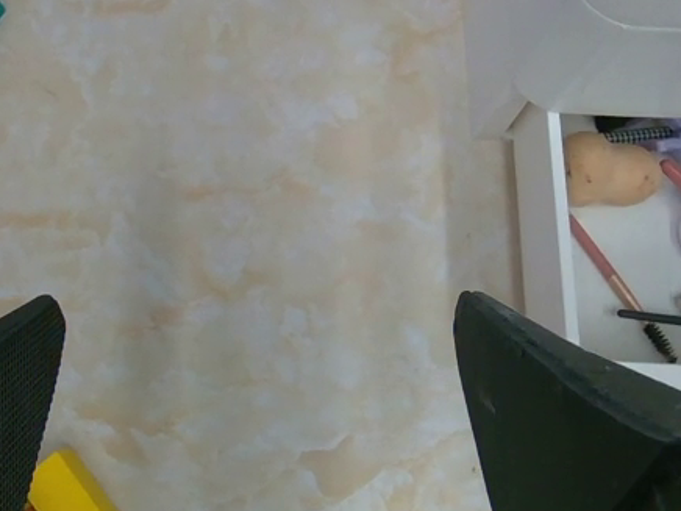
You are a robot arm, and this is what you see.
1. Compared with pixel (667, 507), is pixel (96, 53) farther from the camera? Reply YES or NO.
YES.
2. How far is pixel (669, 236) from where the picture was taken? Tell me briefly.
Somewhere near 38.7 cm.
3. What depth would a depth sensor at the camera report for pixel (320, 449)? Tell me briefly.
36.1 cm.
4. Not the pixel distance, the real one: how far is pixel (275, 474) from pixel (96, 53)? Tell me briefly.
Looks like 26.9 cm.
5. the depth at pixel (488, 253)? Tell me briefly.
Roughly 38.7 cm from the viewpoint.
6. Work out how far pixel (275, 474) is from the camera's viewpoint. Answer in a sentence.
It's about 35.7 cm away.
